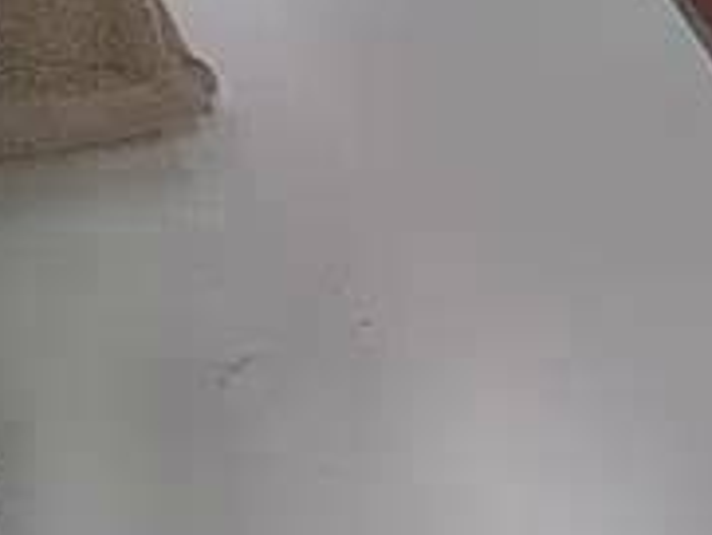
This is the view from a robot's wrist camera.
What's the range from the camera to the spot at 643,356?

Approximately 13.4 inches

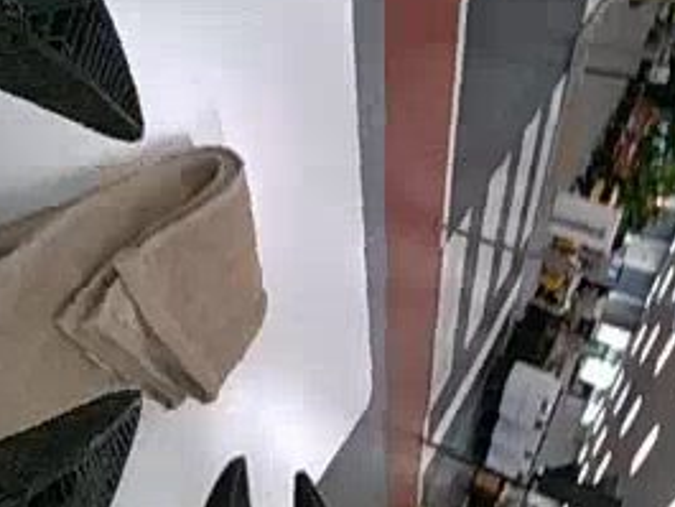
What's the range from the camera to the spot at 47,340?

Approximately 14.2 inches

